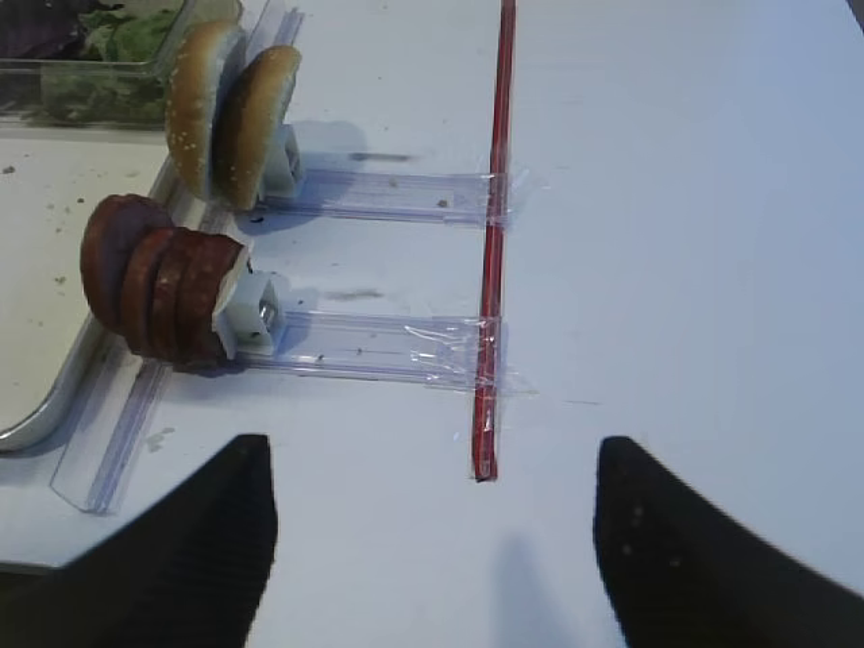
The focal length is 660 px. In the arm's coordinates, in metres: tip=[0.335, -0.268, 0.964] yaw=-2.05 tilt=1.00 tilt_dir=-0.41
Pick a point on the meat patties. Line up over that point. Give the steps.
Meat patties: at (154, 277)
Going straight down, the gripper lands at: (472, 634)
Offset right in the image ≈ -0.127 m
Offset up in the image ≈ 0.127 m
Image right, in the arm's axes = (cos(yaw), sin(yaw)) = (cos(-2.05), sin(-2.05)) = (-0.461, -0.887)
Image up, in the arm's axes = (-sin(yaw), cos(yaw)) = (0.887, -0.461)
Move = offset right * image right + offset up * image up = -0.127 * (-0.461, -0.887) + 0.127 * (0.887, -0.461) = (0.171, 0.054) m
Target = tip + move = (0.335, -0.268) + (0.171, 0.054) = (0.506, -0.214) m
Distance to move = sqrt(0.171^2 + 0.054^2) = 0.179 m
Lined up already (within 0.02 m)? 0.179 >= 0.02, so no
